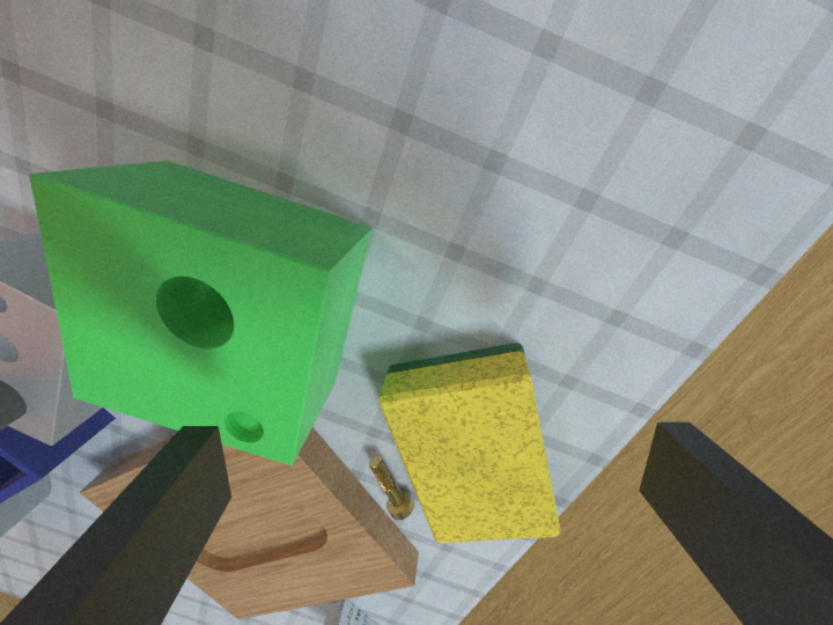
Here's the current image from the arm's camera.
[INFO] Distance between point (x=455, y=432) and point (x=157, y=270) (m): 0.121
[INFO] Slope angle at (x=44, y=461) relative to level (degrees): 90
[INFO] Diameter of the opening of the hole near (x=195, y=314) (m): 0.025
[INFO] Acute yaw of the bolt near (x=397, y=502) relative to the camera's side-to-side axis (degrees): 68
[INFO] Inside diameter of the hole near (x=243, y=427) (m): 0.015
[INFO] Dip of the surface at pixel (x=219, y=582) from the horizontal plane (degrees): 0
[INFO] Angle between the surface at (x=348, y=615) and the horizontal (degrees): 90
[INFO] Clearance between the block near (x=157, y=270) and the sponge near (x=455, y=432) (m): 0.023
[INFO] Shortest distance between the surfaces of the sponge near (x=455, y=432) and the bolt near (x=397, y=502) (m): 0.012
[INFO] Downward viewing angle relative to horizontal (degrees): 63
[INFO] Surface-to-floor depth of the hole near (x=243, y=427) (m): 0.005
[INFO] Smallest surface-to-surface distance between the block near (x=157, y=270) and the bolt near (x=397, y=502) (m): 0.048
